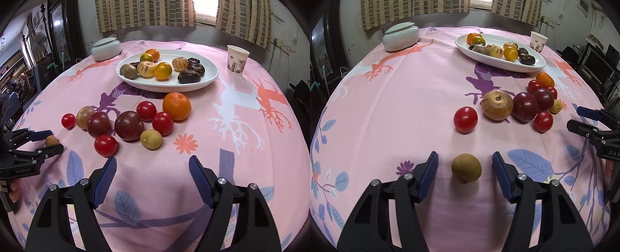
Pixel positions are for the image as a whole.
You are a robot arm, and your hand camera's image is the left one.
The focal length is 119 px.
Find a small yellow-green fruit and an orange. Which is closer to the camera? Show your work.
Small yellow-green fruit: at (151, 139), depth ≈ 14.1 cm
Orange: at (176, 106), depth ≈ 16.4 cm
Comparison: 14.1 < 16.4
Answer: small yellow-green fruit
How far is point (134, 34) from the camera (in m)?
0.86
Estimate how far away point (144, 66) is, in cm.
23.6
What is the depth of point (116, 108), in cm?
21.1
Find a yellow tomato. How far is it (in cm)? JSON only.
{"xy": [163, 71], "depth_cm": 22.7}
